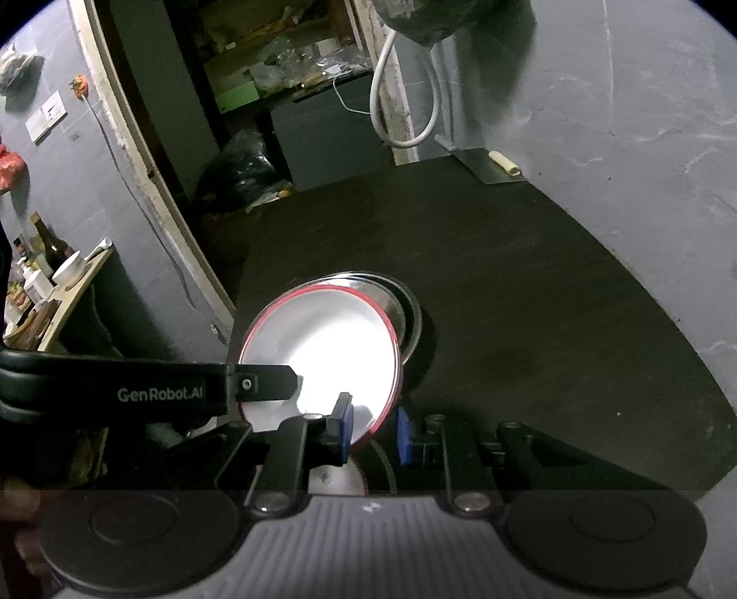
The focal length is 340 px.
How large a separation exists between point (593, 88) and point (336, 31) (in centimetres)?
191.0

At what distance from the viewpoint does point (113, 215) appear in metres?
0.801

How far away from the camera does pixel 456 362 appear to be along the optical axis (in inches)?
11.84

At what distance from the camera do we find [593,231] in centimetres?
38.4

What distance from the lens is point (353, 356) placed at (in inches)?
6.40

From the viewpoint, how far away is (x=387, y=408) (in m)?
0.134

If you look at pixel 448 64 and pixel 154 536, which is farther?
pixel 448 64

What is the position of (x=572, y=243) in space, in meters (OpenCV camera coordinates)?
(0.256, -0.098, 0.378)

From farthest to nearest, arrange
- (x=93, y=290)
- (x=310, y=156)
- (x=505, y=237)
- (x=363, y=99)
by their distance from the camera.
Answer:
(x=310, y=156), (x=363, y=99), (x=93, y=290), (x=505, y=237)

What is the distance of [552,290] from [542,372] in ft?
0.360

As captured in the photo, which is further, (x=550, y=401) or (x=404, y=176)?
(x=404, y=176)

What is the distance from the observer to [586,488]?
0.175 ft

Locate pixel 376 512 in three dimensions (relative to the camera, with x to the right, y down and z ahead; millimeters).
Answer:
(1, 33, 52)

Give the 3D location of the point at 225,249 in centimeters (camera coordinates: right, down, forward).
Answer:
(-86.8, -41.4, 185.5)

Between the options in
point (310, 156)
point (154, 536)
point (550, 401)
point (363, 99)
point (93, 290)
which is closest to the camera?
point (154, 536)

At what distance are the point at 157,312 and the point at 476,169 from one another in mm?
1130

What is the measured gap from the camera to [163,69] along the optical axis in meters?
1.210

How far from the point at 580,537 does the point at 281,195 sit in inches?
73.76

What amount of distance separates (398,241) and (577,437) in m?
0.331

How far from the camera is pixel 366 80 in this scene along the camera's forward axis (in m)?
1.030

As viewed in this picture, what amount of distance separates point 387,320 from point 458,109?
76.4cm

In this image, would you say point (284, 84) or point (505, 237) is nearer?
point (505, 237)

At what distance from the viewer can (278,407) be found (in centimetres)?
16.3
